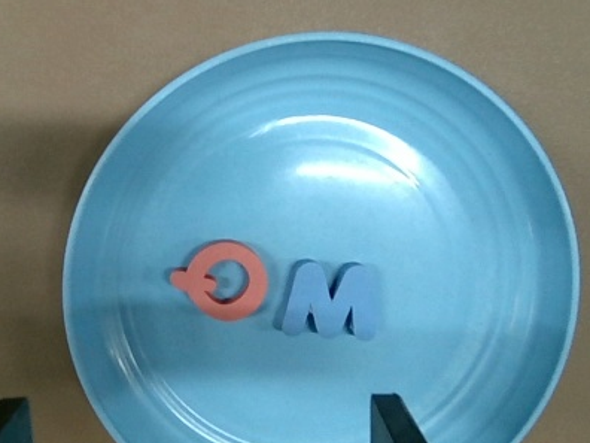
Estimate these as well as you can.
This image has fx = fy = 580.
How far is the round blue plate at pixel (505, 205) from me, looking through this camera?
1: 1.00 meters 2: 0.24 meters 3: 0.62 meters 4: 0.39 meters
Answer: 2
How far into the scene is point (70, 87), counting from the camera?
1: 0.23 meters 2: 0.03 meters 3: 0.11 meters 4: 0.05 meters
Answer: 1
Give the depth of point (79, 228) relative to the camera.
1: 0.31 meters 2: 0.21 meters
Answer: 2
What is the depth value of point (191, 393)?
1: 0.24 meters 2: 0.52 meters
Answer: 1
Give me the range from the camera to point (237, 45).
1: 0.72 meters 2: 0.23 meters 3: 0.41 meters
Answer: 2
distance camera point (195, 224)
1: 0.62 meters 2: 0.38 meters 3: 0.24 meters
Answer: 3
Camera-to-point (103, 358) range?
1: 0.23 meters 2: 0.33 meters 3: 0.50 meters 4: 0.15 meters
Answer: 1
